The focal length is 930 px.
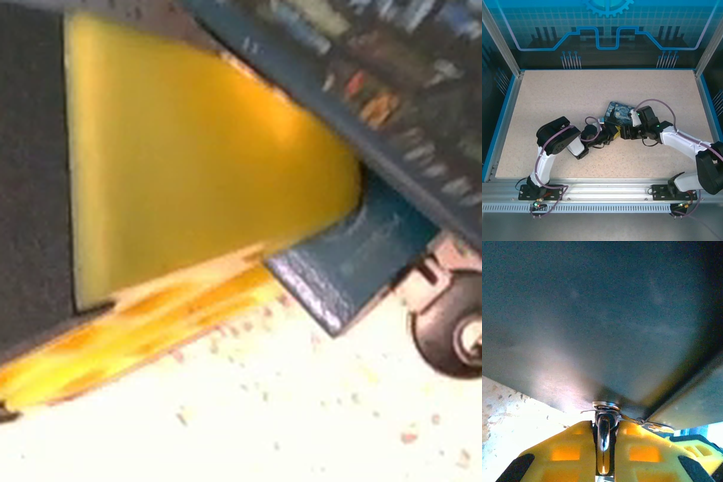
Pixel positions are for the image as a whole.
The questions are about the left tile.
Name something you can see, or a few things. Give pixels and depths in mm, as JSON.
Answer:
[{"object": "padlock", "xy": [352, 264], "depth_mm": 121}]

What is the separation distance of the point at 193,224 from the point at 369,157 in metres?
0.026

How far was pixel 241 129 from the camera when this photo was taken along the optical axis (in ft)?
0.371

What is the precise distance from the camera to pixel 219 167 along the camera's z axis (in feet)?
0.365

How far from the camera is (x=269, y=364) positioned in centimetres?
17.8

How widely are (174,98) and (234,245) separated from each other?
1.9 cm

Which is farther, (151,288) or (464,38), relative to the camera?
(151,288)

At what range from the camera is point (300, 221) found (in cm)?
11.6

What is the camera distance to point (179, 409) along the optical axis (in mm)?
186

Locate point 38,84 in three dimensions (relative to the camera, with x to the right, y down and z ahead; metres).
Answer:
(-0.024, -0.018, 0.107)

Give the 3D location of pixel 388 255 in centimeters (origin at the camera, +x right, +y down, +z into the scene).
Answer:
(1.9, 0.2, 12.0)

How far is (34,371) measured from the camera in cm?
11.9

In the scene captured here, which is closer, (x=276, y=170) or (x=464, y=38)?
(x=464, y=38)

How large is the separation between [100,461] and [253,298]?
74mm

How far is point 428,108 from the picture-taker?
89 mm

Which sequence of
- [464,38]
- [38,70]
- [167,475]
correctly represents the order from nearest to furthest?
[464,38], [38,70], [167,475]

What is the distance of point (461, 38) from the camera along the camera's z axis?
0.087 meters

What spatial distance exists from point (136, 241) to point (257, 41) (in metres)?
0.027
